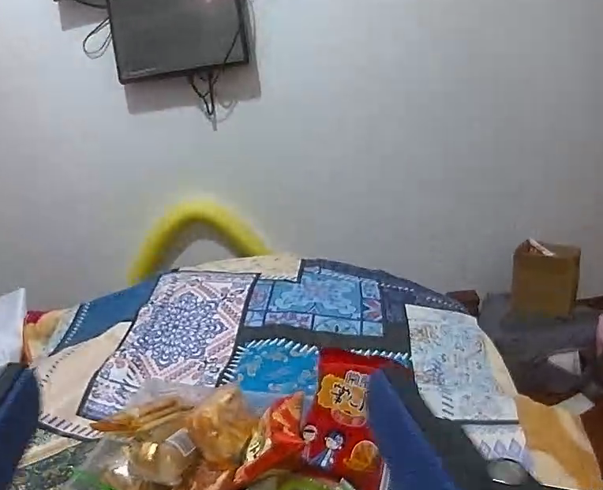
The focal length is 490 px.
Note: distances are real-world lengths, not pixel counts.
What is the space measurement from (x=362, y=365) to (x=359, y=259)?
118.0 cm

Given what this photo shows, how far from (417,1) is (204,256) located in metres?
1.033

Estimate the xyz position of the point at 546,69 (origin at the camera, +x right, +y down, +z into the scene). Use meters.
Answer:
(0.799, -0.537, 1.338)

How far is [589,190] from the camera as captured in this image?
147.5cm

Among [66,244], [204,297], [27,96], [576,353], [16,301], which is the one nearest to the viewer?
[204,297]

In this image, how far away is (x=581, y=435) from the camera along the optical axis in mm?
439

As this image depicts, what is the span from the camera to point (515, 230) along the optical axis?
152.5 cm

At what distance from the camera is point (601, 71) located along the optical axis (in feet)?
4.360

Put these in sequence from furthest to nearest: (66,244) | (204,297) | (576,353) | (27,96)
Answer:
1. (66,244)
2. (27,96)
3. (576,353)
4. (204,297)

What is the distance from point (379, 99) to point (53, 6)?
1.050 meters

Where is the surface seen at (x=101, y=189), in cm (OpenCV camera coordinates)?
(-64.2, -18.2, 148.0)

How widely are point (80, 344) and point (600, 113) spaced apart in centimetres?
163.6

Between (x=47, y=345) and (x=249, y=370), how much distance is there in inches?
17.88

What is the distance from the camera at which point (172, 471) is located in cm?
34.7

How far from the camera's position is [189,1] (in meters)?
1.207

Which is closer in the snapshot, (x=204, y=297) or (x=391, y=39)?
(x=204, y=297)

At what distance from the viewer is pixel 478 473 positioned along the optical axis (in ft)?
0.253

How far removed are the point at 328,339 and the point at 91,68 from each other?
1.190 metres

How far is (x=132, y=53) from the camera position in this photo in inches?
49.32

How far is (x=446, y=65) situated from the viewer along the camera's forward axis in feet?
4.412

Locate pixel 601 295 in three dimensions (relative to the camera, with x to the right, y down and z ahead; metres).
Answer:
(1.170, 0.183, 1.615)

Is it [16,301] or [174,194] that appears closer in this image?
[16,301]
